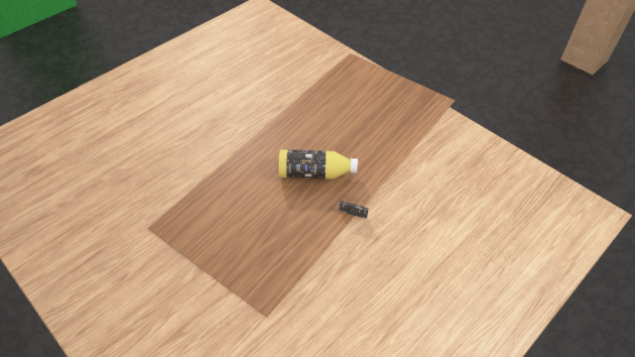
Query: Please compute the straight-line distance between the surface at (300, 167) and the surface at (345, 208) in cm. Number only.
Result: 12.4
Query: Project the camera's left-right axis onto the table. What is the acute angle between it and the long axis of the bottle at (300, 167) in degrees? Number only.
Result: 3
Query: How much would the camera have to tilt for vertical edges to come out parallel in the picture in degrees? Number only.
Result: 50
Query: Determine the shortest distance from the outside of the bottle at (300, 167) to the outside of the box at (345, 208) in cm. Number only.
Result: 6.2
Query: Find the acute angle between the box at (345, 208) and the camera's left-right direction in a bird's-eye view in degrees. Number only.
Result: 20
